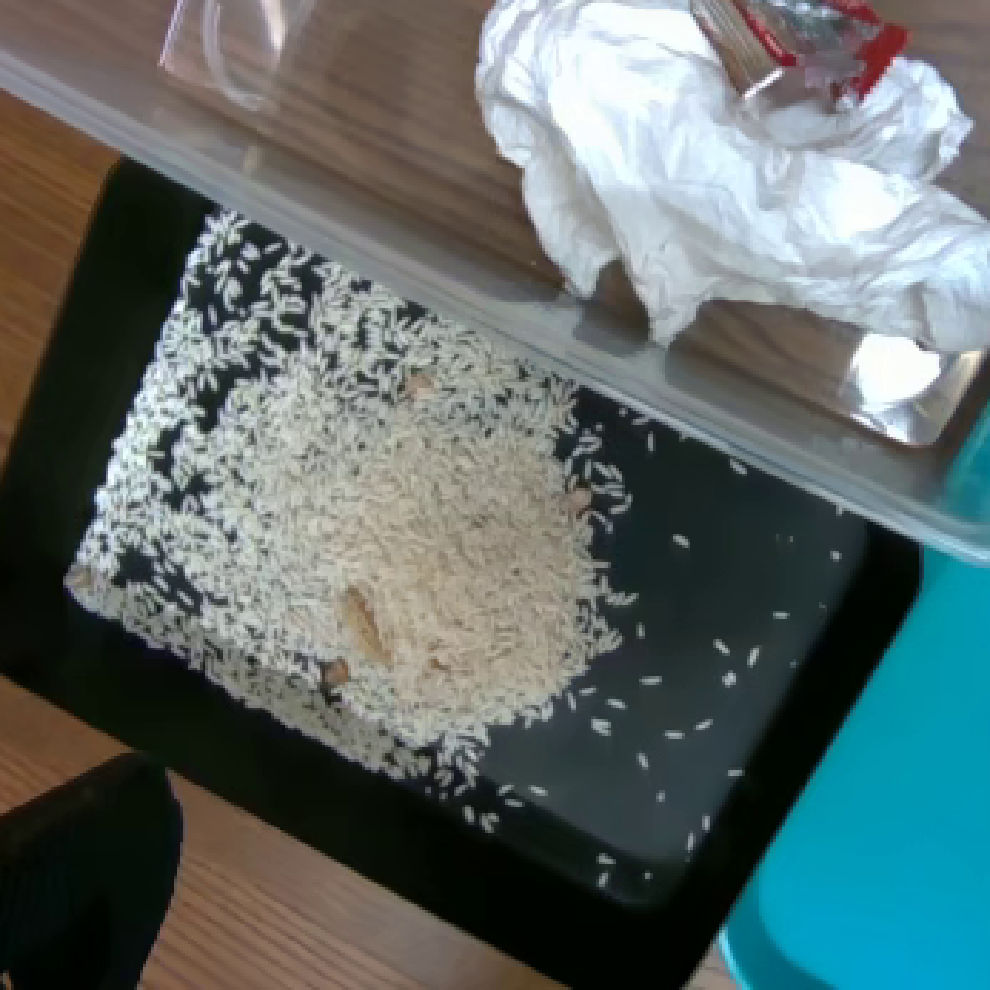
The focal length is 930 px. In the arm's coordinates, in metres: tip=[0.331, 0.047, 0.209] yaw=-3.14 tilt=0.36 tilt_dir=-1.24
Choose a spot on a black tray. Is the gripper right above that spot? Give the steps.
Black tray: at (617, 937)
Where the gripper would land: (703, 505)
Error right in the picture ≈ -0.026 m
Error up in the picture ≈ -0.151 m
Picture right, in the arm's axes = (cos(yaw), sin(yaw)) = (cos(-3.14), sin(-3.14)) = (-1.000, -0.002)
Picture up, in the arm's axes = (-sin(yaw), cos(yaw)) = (0.002, -1.000)
Move = error right * picture right + error up * picture up = -0.026 * (-1.000, -0.002) + (-0.151) * (0.002, -1.000) = (0.026, 0.151) m
Target = tip + move = (0.331, 0.047) + (0.026, 0.151) = (0.357, 0.198) m
Distance to move = sqrt(0.026^2 + 0.151^2) = 0.153 m
Lined up (within 0.02 m)? 0.153 >= 0.02, so no
